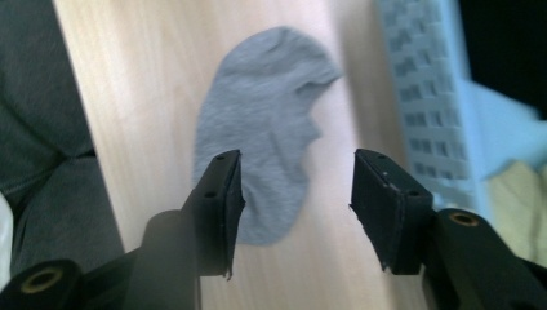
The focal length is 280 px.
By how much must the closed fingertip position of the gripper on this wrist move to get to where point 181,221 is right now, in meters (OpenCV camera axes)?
(-0.031, 0.010, -0.044)

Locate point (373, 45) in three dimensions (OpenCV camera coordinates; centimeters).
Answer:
(6.6, -7.1, 18.3)

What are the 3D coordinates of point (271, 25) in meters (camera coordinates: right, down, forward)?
(-0.001, -0.087, 0.187)

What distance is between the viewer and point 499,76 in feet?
0.574

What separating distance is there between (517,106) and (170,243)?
0.723ft

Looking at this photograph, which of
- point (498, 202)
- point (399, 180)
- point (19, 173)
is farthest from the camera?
point (19, 173)

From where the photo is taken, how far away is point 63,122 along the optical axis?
308mm

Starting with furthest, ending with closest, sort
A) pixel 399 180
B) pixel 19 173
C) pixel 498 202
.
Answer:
pixel 19 173, pixel 498 202, pixel 399 180

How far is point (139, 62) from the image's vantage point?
0.194 m

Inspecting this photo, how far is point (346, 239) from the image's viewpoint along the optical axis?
0.196 m

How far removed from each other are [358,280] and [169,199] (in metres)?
0.146

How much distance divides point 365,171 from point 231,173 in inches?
1.69

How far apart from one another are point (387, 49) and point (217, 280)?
199 mm

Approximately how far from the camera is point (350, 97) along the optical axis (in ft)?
0.616

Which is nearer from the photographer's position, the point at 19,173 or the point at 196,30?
the point at 196,30

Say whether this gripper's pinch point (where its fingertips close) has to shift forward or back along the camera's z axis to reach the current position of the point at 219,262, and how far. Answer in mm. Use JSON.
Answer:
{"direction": "back", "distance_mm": 36}

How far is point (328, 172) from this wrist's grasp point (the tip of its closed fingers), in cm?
8.6

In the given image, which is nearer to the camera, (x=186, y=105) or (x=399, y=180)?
(x=399, y=180)

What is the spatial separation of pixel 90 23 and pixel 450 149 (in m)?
0.235

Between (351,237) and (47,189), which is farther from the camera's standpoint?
(47,189)

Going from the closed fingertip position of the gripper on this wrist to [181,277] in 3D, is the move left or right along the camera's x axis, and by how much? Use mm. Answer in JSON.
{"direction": "left", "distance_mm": 26}

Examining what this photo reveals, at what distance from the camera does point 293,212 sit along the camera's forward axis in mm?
192

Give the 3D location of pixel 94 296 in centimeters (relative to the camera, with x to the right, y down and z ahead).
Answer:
(-3.7, 2.9, 5.7)

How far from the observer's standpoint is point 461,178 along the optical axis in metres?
0.121

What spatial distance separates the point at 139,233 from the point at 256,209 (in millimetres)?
91

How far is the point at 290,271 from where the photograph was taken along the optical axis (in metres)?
0.201

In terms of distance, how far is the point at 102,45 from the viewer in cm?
19.5
